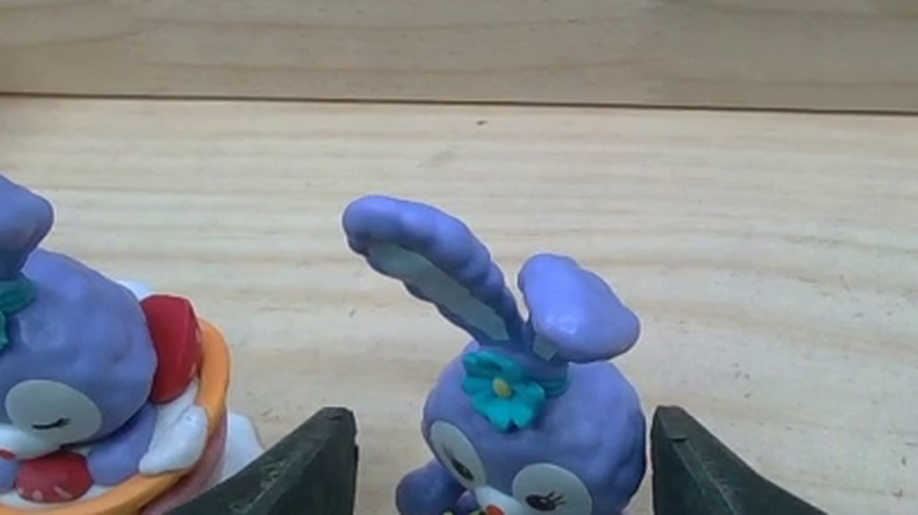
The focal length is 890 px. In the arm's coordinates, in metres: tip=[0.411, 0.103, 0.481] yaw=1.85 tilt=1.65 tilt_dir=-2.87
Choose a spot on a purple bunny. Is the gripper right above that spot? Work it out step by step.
Purple bunny: at (19, 342)
Spot straight below the gripper: (501, 429)
Gap right in the picture: about -0.065 m
Gap up in the picture: about -0.005 m, ignoring height (the point only appears above the landing spot because of the viewpoint)
Picture right, in the arm's axes = (cos(yaw), sin(yaw)) = (cos(1.85), sin(1.85)) = (-0.276, 0.961)
Picture up, in the arm's axes = (-sin(yaw), cos(yaw)) = (-0.961, -0.276)
Move = gap right * picture right + gap up * picture up = -0.065 * (-0.276, 0.961) + (-0.005) * (-0.961, -0.276) = (0.023, -0.061) m
New position = tip + move = (0.411, 0.103) + (0.023, -0.061) = (0.434, 0.042) m
Distance to move = sqrt(0.023^2 + (-0.061)^2) = 0.065 m
Lined up (within 0.02 m)? 0.065 >= 0.02, so no
